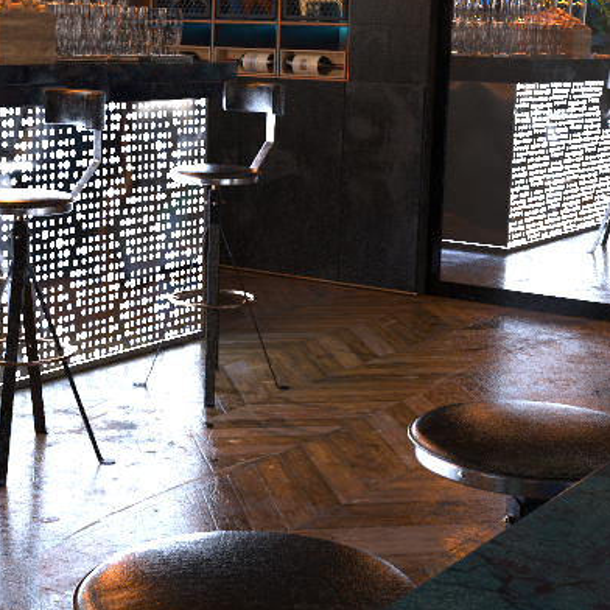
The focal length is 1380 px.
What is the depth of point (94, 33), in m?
5.358
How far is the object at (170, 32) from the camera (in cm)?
569.0
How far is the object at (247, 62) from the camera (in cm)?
738.3
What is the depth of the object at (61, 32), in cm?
510.3
